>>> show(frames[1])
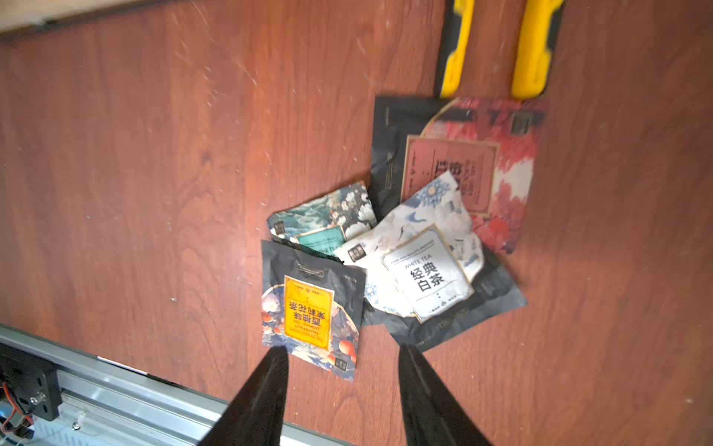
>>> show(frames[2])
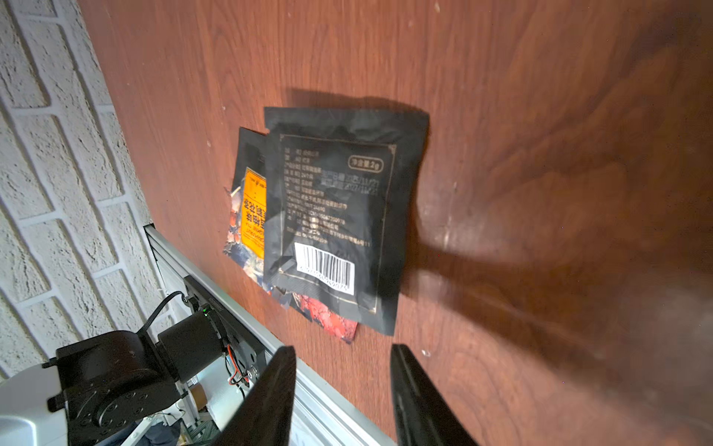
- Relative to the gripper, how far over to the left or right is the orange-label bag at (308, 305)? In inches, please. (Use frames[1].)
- Left 1.1 inches
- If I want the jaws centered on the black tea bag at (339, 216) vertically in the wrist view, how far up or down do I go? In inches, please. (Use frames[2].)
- Up 1.6 inches
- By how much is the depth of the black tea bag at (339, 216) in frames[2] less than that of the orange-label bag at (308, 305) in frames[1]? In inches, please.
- 2.3 inches
